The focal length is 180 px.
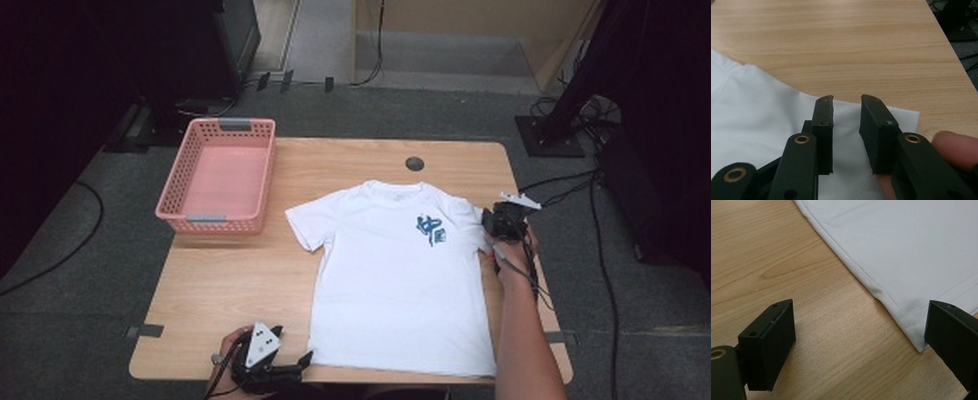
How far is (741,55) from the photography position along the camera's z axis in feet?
0.481

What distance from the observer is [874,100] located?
0.092 metres

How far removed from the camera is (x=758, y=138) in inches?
4.03

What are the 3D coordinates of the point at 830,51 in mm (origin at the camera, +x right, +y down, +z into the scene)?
(-12, -40, 150)

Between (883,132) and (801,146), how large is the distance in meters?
0.032

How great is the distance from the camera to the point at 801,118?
10.3 centimetres

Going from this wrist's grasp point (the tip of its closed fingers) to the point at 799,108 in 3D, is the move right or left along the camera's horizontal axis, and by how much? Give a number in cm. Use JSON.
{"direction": "left", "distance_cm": 3.1}

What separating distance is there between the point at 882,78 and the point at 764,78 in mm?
89

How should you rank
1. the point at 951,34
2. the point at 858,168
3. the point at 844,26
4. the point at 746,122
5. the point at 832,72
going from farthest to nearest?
1. the point at 951,34
2. the point at 844,26
3. the point at 832,72
4. the point at 746,122
5. the point at 858,168

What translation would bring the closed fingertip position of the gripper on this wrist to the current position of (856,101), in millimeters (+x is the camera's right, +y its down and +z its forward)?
(7, -6, 11)

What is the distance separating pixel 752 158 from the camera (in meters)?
0.084

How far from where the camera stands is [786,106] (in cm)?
12.0

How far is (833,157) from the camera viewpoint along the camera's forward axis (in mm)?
85

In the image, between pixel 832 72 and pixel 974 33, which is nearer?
pixel 832 72

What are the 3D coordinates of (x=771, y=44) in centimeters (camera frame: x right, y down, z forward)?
(-6.4, -4.8, 15.4)

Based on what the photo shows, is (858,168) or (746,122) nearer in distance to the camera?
(858,168)

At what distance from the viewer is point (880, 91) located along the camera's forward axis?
12.9cm

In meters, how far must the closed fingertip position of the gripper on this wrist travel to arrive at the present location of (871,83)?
0.032

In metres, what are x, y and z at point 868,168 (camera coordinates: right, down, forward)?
(0.011, 0.031, 0.083)

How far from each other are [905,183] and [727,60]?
0.155 metres

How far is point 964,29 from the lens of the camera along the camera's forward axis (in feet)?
4.024

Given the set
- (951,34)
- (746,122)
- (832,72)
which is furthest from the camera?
(951,34)

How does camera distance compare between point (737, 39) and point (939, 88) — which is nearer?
point (939, 88)

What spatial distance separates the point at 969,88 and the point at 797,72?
12.4 cm

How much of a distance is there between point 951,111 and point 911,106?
0.081 feet

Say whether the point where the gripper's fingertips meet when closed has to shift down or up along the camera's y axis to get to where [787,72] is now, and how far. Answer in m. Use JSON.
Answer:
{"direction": "up", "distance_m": 0.027}

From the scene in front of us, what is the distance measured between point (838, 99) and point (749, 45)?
9.7cm
